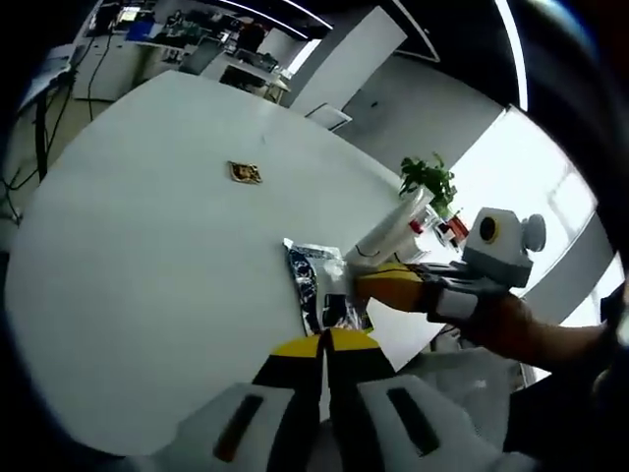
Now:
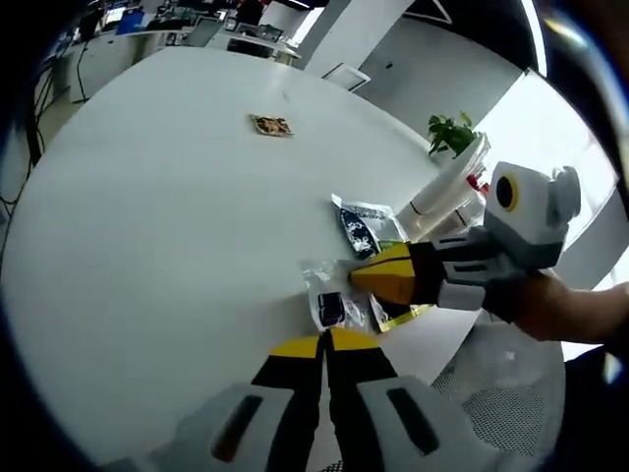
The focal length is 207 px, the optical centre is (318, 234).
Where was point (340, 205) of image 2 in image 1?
[290, 246]
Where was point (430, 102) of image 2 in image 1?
[412, 141]
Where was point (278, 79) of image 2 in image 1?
[262, 120]
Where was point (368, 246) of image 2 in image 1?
[309, 280]
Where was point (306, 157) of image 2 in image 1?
[269, 204]
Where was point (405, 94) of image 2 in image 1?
[387, 133]
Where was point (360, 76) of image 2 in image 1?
[341, 116]
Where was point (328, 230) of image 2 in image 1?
[277, 266]
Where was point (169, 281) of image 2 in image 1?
[157, 290]
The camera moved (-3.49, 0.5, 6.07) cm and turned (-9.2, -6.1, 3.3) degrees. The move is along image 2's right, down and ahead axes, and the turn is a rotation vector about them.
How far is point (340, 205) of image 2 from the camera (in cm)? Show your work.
In image 1: (290, 246)
Lens distortion: small
With the camera's turn undone = (290, 246) rotated by (9.2, 6.1, -3.3) degrees = (312, 214)
Parallax in x = 312 − 340 = -28 px
Pixels from centre = 312 − 318 = -6 px
Depth = (focal length × move right − pixels from centre × move ahead) / parallax = (207 × (-3.49) − (-6) × 6.07) / (-28) = (-722.43 − (-36.42)) / (-28) = -686.01 / (-28) = 24.5 cm
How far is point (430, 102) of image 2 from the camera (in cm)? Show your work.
In image 1: (412, 141)
Lens distortion: too large to triangulate
Depth by eye ≈ 206.0 cm
